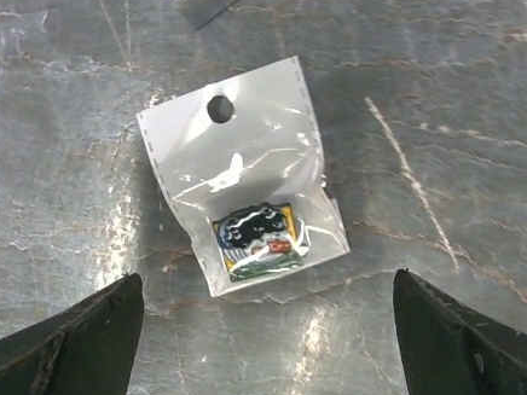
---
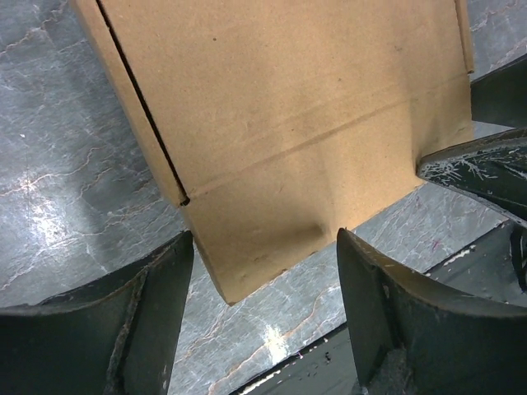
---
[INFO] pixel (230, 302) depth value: 14.3 cm
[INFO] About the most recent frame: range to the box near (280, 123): 13.7 cm
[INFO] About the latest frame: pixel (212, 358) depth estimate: 19.5 cm
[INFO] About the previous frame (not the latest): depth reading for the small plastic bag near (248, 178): 14.4 cm
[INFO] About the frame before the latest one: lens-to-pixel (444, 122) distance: 15.5 cm
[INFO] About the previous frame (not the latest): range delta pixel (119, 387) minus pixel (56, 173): -3.1 cm
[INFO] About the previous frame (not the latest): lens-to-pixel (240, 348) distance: 16.9 cm
